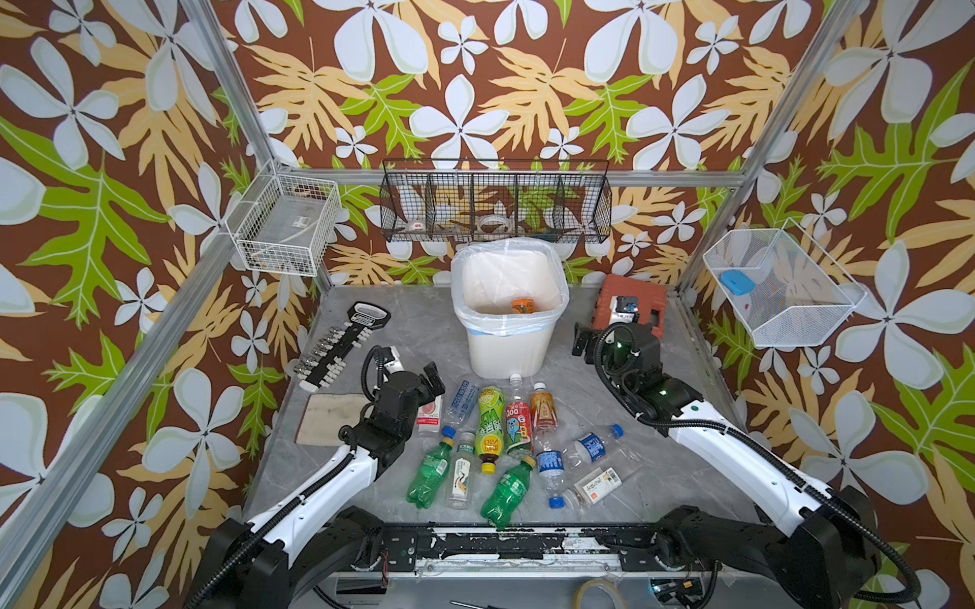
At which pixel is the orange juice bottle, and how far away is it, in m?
(522, 305), 0.999 m
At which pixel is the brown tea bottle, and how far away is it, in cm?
(544, 413), 88.7 cm
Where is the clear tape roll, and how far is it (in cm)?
(491, 222), 100.0 cm
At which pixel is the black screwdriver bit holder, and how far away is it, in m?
(329, 355), 1.043 m
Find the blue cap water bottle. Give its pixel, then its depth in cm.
(590, 447), 83.8 cm
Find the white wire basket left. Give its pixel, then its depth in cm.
(284, 224), 86.7 cm
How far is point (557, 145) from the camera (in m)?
0.895
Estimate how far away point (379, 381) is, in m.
0.625
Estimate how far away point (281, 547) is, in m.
0.423
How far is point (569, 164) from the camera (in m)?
0.933
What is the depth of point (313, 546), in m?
0.553
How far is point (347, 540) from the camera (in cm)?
60.9
